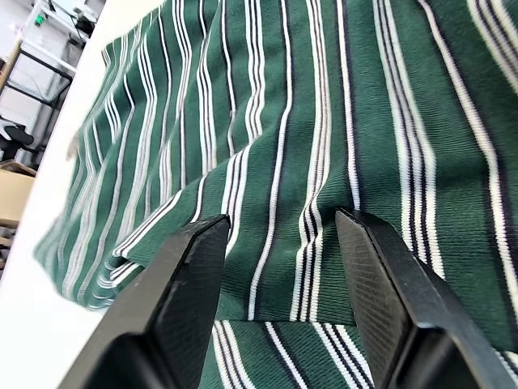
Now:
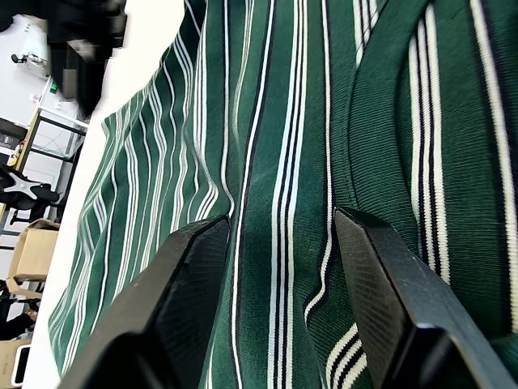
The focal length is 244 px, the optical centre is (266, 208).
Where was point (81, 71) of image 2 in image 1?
out of view
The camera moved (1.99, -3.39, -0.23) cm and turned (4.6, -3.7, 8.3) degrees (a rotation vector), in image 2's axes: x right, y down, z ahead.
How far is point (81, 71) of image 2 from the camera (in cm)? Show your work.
Same point in image 1: out of view, so can't triangulate
Estimated depth ≈ 20.5 cm
